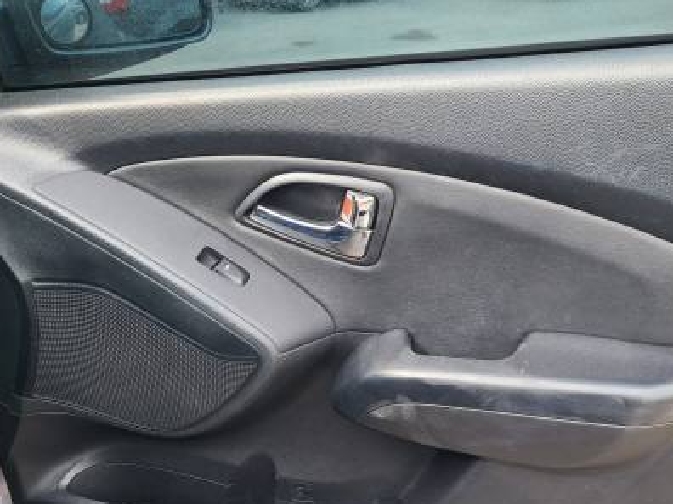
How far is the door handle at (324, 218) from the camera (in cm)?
74.0
